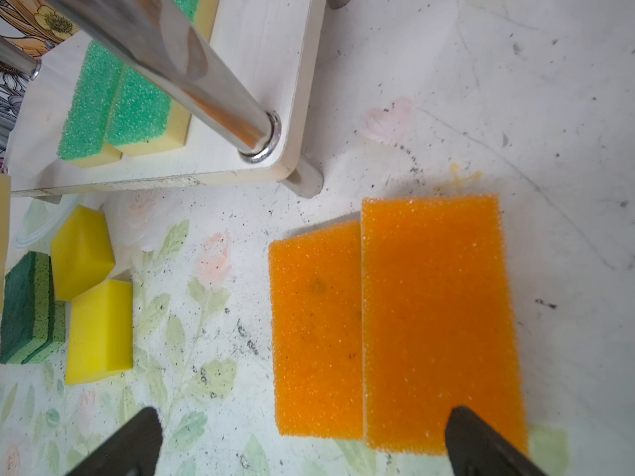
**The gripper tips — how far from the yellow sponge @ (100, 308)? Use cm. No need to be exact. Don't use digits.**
twenty-eight centimetres

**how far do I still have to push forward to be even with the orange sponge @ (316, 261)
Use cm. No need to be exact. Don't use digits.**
ten centimetres

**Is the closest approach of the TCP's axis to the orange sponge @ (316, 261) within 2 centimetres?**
yes

